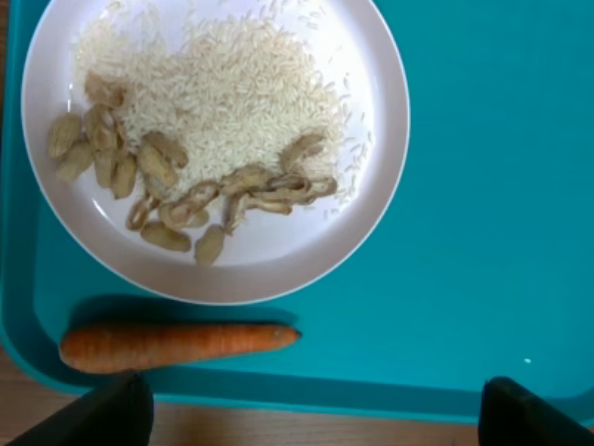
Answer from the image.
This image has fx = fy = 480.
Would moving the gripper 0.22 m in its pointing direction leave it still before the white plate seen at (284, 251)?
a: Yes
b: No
b

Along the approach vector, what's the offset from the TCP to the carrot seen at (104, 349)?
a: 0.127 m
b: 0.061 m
a

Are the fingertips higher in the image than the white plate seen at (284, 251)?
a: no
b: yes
a

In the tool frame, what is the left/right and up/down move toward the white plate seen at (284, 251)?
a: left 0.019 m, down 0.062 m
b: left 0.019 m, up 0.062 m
a

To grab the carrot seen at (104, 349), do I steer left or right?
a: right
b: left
b

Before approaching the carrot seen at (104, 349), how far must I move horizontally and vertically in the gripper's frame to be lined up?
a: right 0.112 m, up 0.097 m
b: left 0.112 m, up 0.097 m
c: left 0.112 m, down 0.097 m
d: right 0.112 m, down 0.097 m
c

